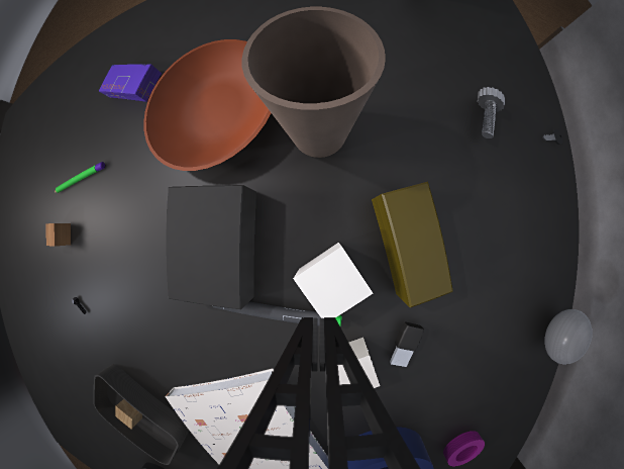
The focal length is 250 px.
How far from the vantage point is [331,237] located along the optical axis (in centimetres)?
20.2

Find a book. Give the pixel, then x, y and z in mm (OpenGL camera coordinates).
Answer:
[226, 415], at (-86, -181, -193)

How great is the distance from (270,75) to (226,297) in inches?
5.95

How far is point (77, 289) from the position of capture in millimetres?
222

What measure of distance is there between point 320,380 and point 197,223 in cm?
17.6

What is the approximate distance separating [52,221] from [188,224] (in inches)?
11.63

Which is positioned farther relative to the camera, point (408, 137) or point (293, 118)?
point (408, 137)

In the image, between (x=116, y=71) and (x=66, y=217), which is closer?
(x=116, y=71)

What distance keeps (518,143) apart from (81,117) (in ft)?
1.796

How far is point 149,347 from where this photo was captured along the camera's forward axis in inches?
8.54

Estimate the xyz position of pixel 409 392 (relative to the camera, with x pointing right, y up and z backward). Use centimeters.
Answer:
(9.8, -16.0, -20.3)

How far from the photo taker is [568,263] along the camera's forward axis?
0.611ft

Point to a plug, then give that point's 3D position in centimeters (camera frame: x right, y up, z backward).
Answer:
(406,344), at (8.1, -9.4, -18.9)

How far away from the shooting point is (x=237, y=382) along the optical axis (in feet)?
0.664

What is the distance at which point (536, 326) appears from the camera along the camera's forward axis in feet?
0.629

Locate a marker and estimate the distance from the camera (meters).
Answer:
(277, 312), 0.195 meters

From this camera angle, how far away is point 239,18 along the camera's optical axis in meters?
0.198

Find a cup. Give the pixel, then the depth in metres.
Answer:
(314, 73), 0.145 metres

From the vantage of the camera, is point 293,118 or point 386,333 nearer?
point 293,118

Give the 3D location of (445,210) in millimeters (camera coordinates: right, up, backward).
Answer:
(117, 21, -195)

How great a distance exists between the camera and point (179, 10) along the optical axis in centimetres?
20.2

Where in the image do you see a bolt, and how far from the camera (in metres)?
[491,103], 0.169 metres

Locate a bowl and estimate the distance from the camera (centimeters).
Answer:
(203, 108), 20.0 centimeters
